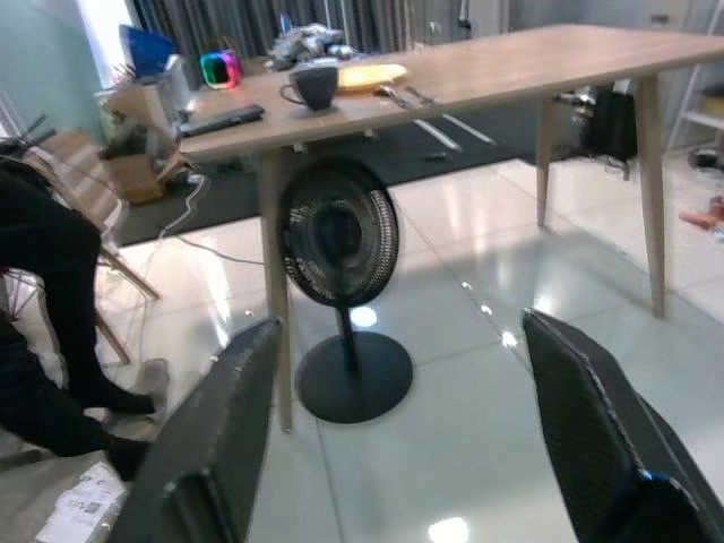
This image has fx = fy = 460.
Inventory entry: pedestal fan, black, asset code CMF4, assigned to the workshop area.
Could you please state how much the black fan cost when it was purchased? The purchase price of the fan cannot be determined from the photo.
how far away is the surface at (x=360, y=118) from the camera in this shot 77.7 centimeters
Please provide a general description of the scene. The photo shows an indoor space with a glossy tiled floor, where a wooden table holds various items and a black fan stands near one of its legs. A person in dark clothing is partly visible on the left, and two dark gripper fingers extend into the foreground. Boxes, cables and other assorted items appear in the background.
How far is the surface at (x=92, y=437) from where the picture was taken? 94.6 centimeters
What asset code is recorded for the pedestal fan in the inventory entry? The recorded asset code is CMF4.
